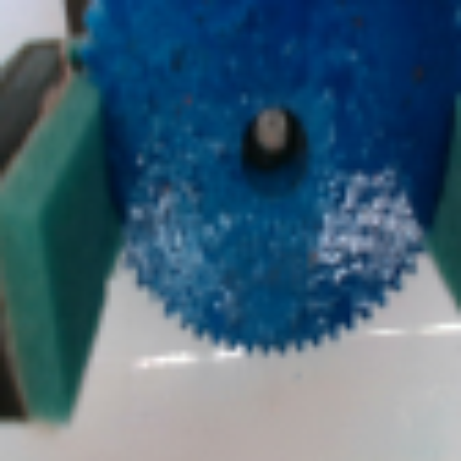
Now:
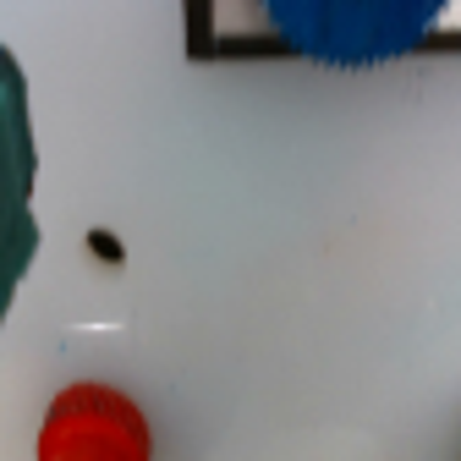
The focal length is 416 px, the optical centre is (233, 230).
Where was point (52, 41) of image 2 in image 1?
out of view
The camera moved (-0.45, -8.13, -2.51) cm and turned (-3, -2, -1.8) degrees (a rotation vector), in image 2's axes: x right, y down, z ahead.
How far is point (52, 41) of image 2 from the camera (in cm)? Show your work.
Same point in image 1: out of view, so can't triangulate
Estimated depth ≈ 24.9 cm
